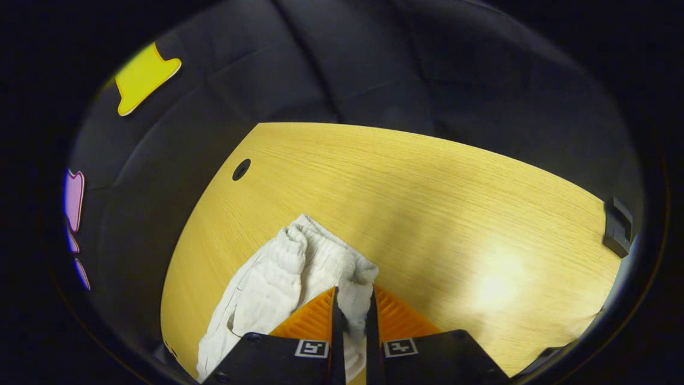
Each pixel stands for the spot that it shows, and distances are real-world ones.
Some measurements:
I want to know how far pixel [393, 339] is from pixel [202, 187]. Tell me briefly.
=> About 50.5 cm apart.
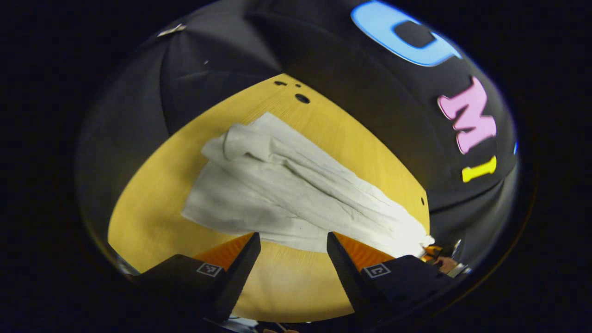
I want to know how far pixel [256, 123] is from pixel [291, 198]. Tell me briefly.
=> About 17.5 cm apart.
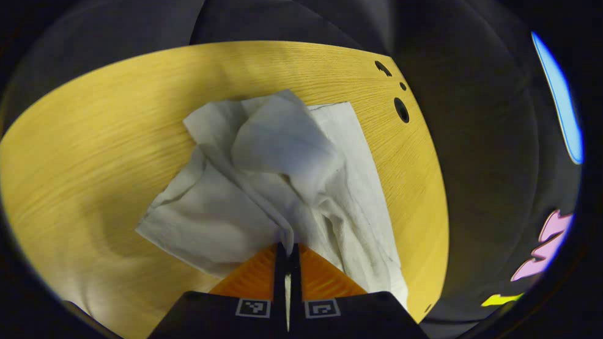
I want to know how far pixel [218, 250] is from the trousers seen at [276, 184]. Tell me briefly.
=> About 6.5 cm apart.
